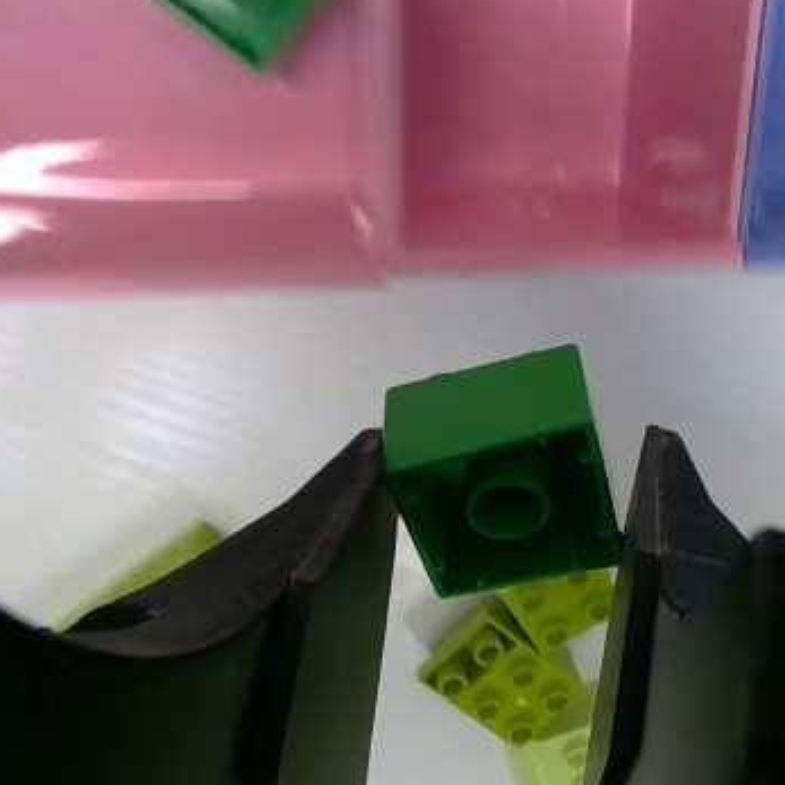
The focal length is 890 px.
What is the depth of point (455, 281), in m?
0.253
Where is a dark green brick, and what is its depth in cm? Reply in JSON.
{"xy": [492, 446], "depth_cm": 13.4}
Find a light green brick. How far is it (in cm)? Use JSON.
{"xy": [482, 668], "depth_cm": 28.1}
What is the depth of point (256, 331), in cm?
24.8
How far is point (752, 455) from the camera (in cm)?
29.3
